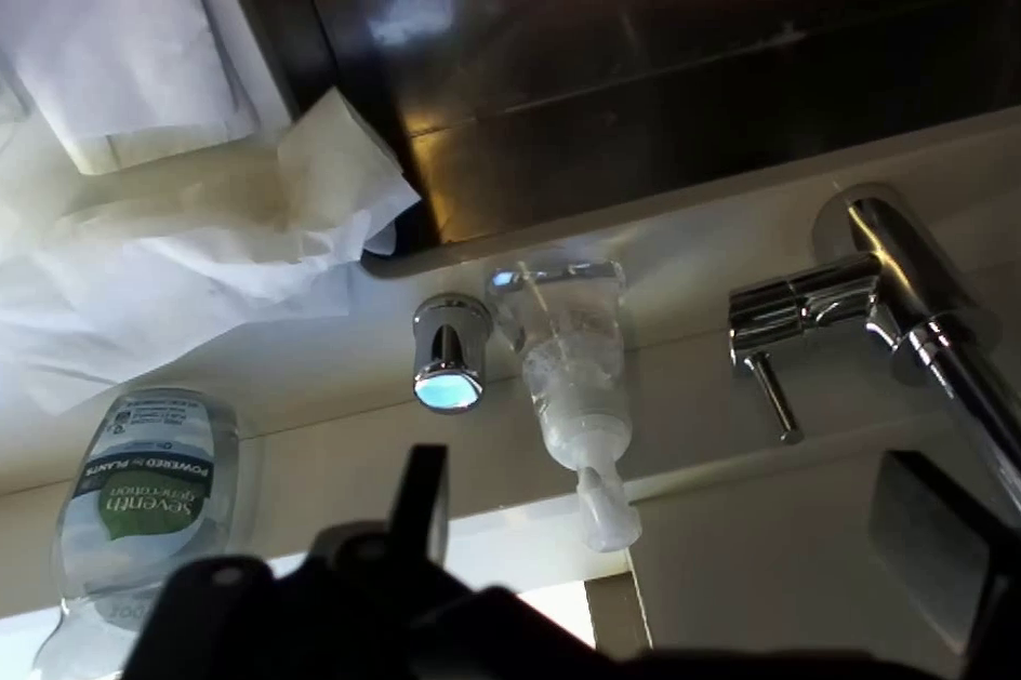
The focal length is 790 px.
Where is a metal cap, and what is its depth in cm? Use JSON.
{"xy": [449, 317], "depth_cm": 46.2}
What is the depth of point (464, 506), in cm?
46.1
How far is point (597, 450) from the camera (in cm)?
36.7
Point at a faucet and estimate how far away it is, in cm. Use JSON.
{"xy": [882, 282], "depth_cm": 40.3}
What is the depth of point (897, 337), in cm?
38.9
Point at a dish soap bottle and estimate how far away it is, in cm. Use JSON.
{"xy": [551, 293], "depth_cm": 43.7}
